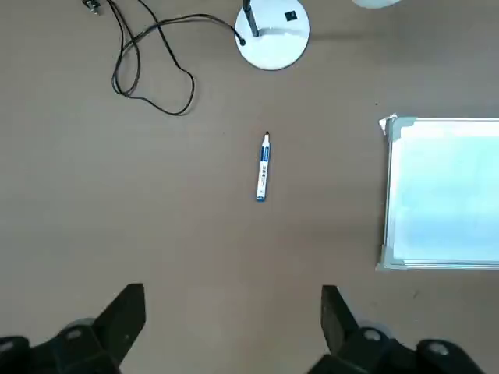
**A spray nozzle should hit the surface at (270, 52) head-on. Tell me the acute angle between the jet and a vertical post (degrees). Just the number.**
6

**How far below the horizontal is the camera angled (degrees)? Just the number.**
84

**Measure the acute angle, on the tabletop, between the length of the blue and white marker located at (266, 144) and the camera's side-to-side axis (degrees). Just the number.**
85

